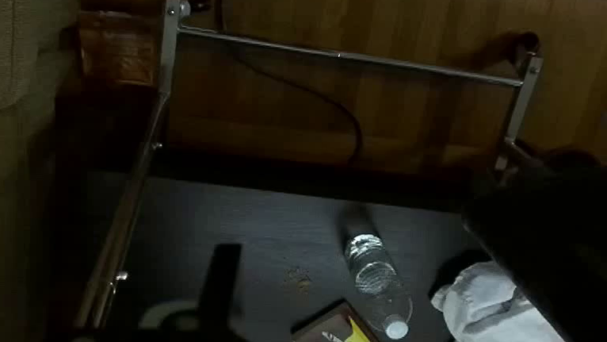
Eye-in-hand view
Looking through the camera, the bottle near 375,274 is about 80 cm away.
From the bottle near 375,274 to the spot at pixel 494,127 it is 65 cm.
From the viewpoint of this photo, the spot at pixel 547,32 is 125 cm away.
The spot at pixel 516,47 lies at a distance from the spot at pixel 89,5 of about 87 cm.
